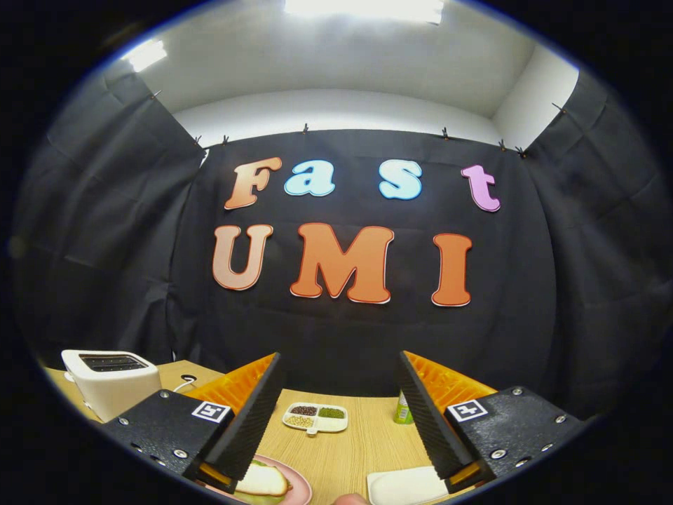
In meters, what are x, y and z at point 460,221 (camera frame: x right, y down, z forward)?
(0.518, -0.155, 0.857)

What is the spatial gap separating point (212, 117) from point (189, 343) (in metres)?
2.114

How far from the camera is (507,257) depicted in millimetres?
781

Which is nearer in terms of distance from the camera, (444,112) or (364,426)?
(364,426)

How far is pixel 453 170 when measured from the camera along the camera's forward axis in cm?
94.5

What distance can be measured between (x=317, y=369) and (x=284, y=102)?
2.222 metres

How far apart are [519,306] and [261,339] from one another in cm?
106.0

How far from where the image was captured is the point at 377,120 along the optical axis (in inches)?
59.08

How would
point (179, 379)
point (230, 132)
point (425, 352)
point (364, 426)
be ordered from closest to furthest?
point (364, 426) < point (179, 379) < point (425, 352) < point (230, 132)

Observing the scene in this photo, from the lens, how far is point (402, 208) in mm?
900

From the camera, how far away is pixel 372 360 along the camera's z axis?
721 mm

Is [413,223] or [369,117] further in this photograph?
[369,117]

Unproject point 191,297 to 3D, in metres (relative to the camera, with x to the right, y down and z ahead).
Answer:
(-0.700, 0.235, 0.927)

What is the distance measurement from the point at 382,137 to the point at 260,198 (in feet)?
2.386

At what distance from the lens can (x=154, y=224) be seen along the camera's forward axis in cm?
87.6

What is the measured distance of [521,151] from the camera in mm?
925

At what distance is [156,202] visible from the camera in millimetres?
884

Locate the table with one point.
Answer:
(344, 449)
